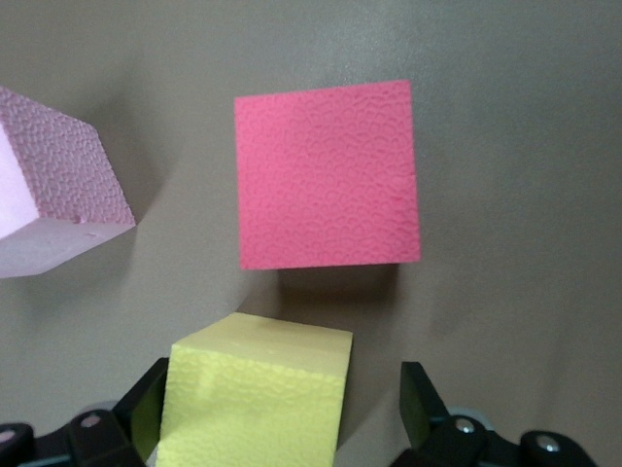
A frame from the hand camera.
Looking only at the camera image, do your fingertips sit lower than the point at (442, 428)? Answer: No.
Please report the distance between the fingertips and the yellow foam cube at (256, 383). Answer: The gap is 4.6 cm.
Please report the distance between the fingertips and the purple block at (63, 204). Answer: The gap is 11.9 cm.
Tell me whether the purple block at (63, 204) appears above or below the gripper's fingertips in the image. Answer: The purple block at (63, 204) appears above the gripper's fingertips in the image.
